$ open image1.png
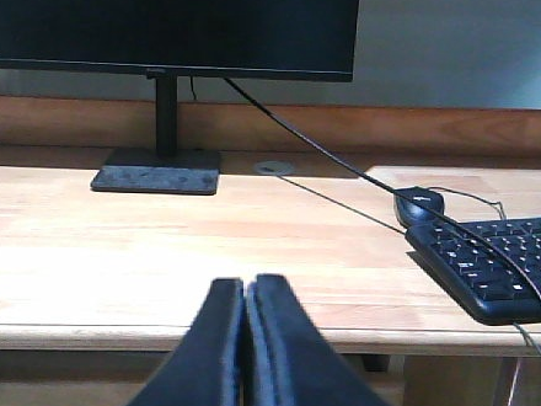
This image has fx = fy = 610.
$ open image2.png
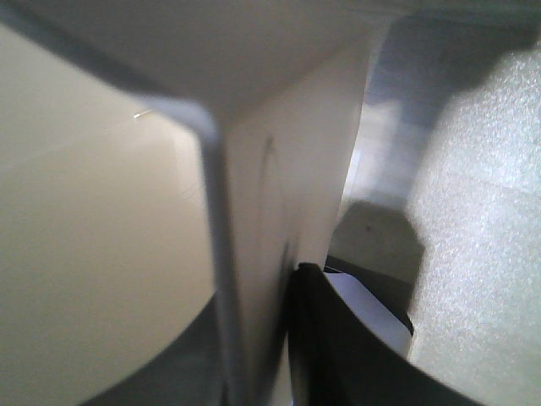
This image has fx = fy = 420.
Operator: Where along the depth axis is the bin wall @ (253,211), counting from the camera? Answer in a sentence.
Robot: The bin wall @ (253,211) appears at a camera distance of 77 mm.
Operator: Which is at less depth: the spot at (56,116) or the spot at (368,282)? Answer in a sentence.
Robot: In the comparison between the spot at (56,116) and the spot at (368,282), the closer to the camera is the spot at (56,116).
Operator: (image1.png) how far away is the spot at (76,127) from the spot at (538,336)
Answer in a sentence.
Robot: Between the spot at (538,336) and the spot at (76,127), the distance is 746 mm.
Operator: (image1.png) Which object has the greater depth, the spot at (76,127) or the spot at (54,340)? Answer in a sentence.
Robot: When the spot at (76,127) and the spot at (54,340) are compared by camera distance, the farther is the spot at (76,127).
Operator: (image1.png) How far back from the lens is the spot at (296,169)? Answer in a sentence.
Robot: The depth of the spot at (296,169) is 999 mm.
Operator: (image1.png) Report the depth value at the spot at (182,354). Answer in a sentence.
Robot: The spot at (182,354) appears at a camera distance of 91 mm.
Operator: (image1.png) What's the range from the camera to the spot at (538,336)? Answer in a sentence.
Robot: The range from the camera to the spot at (538,336) is 567 mm.
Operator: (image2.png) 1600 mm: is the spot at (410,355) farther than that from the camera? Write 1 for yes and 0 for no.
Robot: 0
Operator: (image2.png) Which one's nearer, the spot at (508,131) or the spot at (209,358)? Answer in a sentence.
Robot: Of the spot at (209,358) and the spot at (508,131), the one nearer the lens is the spot at (209,358).
